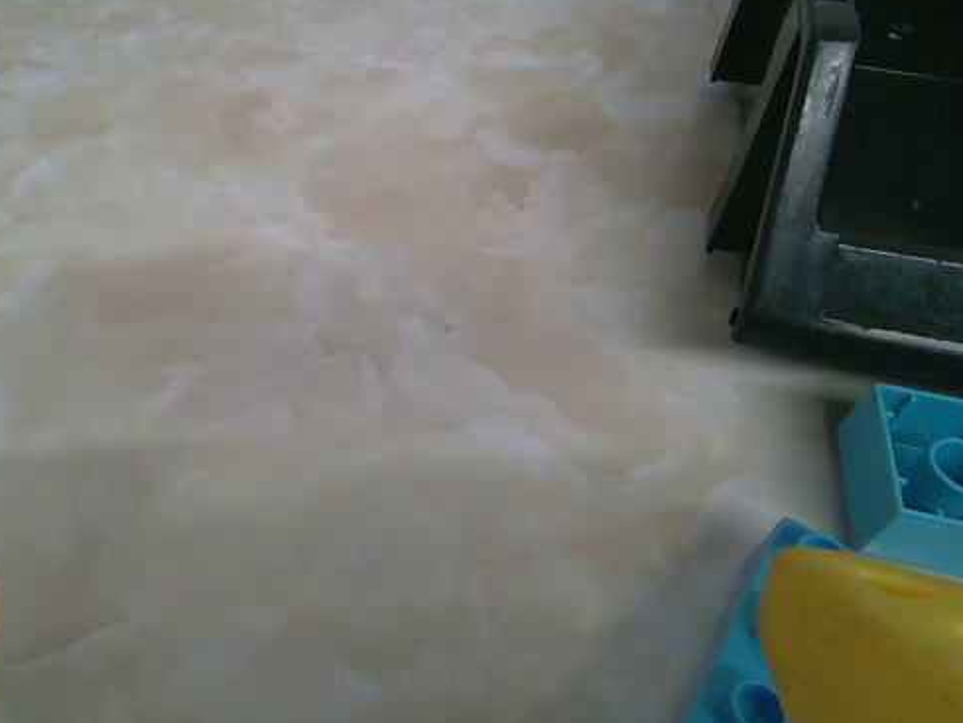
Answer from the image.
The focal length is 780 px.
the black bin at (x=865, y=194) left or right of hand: right
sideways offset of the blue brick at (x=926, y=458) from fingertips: 11 cm right
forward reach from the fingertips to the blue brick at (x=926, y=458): 6 cm
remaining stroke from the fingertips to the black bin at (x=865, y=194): 16 cm
